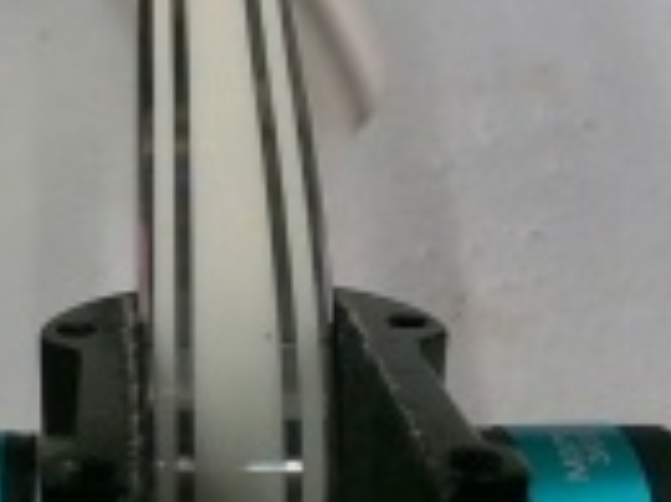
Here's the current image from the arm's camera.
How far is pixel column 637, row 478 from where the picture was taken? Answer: 7.6 centimetres
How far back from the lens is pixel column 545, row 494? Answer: 7.4 centimetres
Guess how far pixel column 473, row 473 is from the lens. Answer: 7.0 centimetres
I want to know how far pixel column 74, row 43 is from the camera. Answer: 31.5 centimetres
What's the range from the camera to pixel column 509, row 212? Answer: 29.3 centimetres
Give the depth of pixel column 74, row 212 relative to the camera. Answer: 28.7 centimetres
